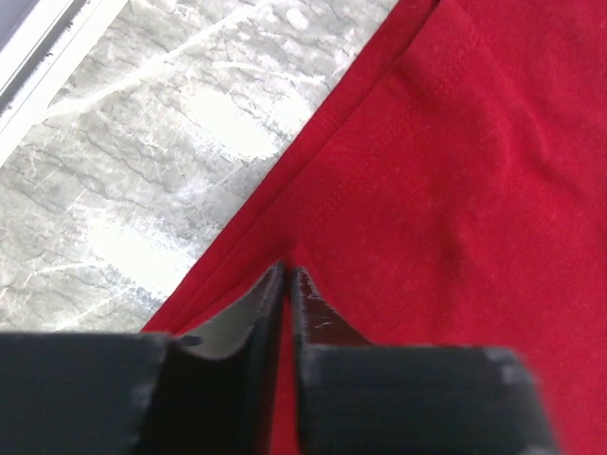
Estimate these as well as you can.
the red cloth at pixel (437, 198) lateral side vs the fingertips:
right
